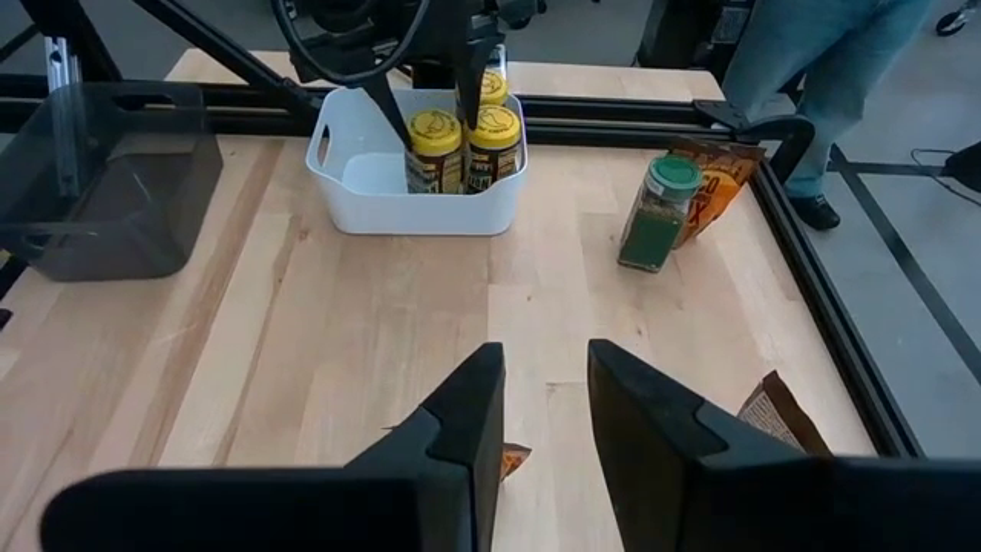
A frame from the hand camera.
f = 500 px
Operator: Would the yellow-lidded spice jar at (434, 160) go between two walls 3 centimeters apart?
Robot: no
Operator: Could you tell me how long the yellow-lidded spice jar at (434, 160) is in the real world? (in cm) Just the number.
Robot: 7.0
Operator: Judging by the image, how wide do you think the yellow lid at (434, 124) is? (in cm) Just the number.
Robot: 4.2
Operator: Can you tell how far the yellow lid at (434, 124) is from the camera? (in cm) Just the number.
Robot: 42.0
